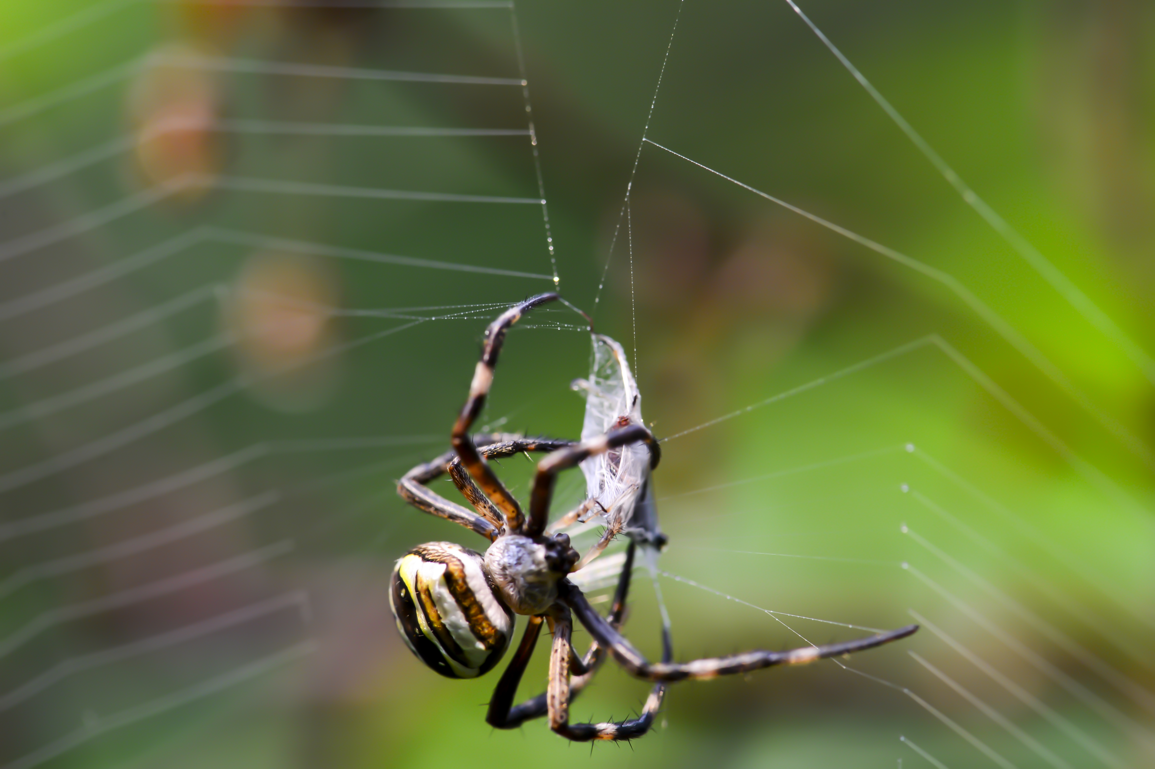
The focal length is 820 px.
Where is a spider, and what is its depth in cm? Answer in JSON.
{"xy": [542, 561], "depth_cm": 6.1}
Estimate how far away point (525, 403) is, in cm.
8.5
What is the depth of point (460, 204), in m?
0.09
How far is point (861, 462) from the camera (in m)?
0.08
